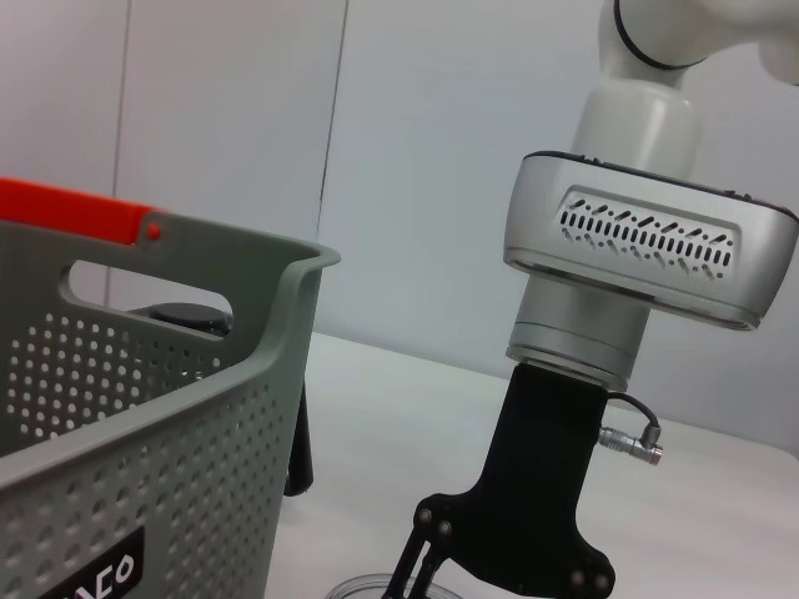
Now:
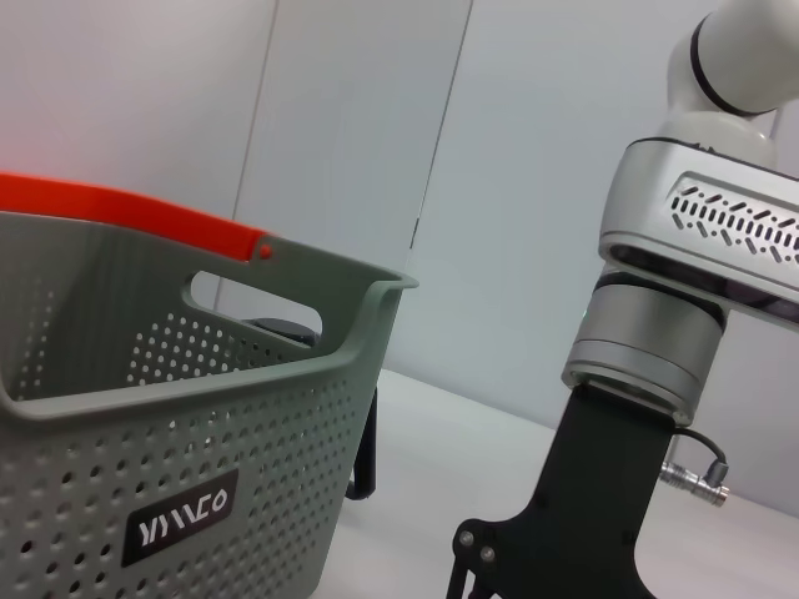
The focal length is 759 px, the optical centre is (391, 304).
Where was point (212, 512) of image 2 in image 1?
[117, 584]
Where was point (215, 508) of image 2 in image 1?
[120, 579]
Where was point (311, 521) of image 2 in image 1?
[245, 549]
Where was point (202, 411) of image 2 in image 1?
[84, 471]
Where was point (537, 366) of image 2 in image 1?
[466, 311]
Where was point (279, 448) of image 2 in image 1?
[194, 485]
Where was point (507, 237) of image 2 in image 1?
[423, 179]
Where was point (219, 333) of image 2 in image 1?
[110, 332]
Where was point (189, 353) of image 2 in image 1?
[77, 358]
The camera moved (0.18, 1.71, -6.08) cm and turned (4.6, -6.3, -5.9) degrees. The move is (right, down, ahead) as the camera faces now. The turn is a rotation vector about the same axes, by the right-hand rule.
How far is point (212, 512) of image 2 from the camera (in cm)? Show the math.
In image 1: (117, 584)
Lens distortion: small
Corrected for the turn = (117, 584) rotated by (-4.6, 6.3, 5.9) degrees = (171, 618)
Shift in y = 618 - 512 = 106 px
Pixels from centre = 618 - 304 = 314 px
Depth = (focal length × move down - pixels from centre × move ahead) / shift = (759 × 1.71 - 314 × (-6.08)) / 106 = (1297.89 - (-1909.12)) / 106 = 3207.01 / 106 = 30.3 cm
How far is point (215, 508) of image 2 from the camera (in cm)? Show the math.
In image 1: (120, 579)
Lens distortion: small
Corrected for the turn = (120, 579) rotated by (-4.6, 6.3, 5.9) degrees = (175, 614)
Shift in y = 614 - 508 = 106 px
Pixels from centre = 614 - 304 = 310 px
Depth = (focal length × move down - pixels from centre × move ahead) / shift = (759 × 1.71 - 310 × (-6.08)) / 106 = (1297.89 - (-1884.8)) / 106 = 3182.69 / 106 = 30.0 cm
